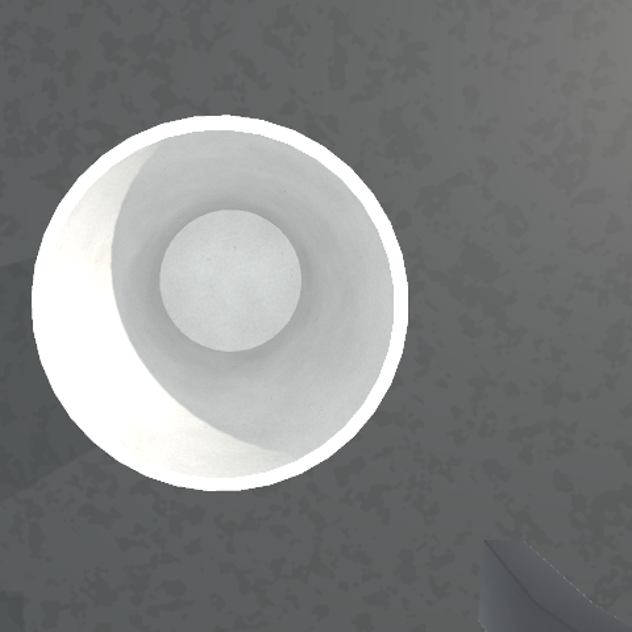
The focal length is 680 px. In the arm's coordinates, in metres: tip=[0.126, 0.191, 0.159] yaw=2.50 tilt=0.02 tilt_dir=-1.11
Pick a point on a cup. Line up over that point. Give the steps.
Cup: pixel (220, 303)
Spot straight below the gripper: (239, 423)
Error right in the image ≈ -0.008 m
Error up in the image ≈ 0.046 m
Image right, in the arm's axes = (cos(yaw), sin(yaw)) = (cos(2.50), sin(2.50)) = (-0.801, 0.598)
Image up, in the arm's axes = (-sin(yaw), cos(yaw)) = (-0.598, -0.801)
Move = error right × image right + error up × image up = -0.008 × (-0.801, 0.598) + 0.046 × (-0.598, -0.801) = (-0.021, -0.042) m
Target = tip + move = (0.126, 0.191) + (-0.021, -0.042) = (0.105, 0.149) m
Distance to move = √((-0.021)² + (-0.042)²) = 0.047 m
Already lined up (within 0.02 m)? 0.047 ≥ 0.02, so no
